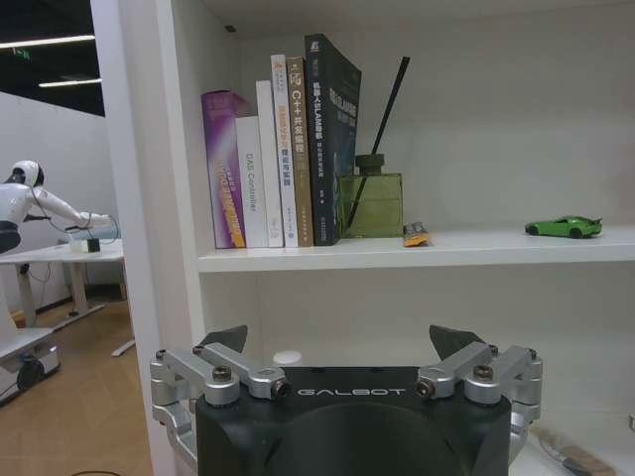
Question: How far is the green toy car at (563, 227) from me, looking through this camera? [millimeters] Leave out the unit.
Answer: 463

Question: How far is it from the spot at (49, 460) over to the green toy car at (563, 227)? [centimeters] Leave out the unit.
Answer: 220.8

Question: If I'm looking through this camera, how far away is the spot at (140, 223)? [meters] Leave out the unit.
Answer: 0.728

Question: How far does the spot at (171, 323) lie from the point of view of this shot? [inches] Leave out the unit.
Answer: 30.1

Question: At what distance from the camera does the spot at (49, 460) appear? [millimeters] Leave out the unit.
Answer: 1740

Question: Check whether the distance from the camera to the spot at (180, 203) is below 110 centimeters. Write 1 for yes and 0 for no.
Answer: 1

